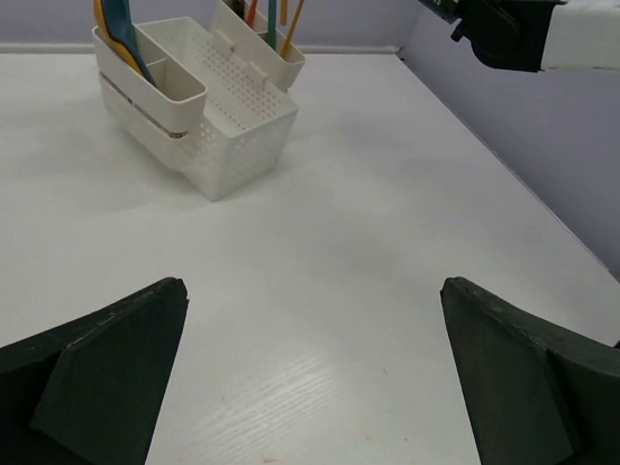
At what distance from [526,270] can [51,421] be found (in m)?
0.668

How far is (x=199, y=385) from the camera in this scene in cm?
38.2

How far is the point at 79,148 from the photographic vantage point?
0.504 meters

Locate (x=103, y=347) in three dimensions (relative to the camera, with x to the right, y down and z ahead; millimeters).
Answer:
(-48, 27, 103)

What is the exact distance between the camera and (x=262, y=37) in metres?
0.545

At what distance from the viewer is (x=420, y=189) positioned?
678 millimetres

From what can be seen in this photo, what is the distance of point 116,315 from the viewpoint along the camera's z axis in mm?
111

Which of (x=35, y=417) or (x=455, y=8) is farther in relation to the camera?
(x=455, y=8)

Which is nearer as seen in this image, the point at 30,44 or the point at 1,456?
the point at 1,456

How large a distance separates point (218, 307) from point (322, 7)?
619 mm

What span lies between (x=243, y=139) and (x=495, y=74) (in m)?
0.617

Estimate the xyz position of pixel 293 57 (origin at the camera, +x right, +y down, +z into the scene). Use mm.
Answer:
(-20, -216, 547)

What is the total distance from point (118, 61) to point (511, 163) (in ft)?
2.401

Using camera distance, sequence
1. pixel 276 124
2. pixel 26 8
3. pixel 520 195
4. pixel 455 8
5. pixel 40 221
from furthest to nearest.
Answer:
pixel 520 195, pixel 26 8, pixel 276 124, pixel 40 221, pixel 455 8

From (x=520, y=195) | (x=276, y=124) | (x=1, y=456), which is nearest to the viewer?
(x=1, y=456)

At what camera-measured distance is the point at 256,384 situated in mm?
399

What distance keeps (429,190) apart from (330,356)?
353 mm

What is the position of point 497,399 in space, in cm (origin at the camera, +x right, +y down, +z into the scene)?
(4.3, 3.9, 9.9)

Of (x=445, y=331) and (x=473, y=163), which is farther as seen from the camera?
(x=473, y=163)

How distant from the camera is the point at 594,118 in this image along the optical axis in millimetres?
724

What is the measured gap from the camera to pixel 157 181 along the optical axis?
0.512 metres

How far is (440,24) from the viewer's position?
0.924m

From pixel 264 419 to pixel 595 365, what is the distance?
355 millimetres
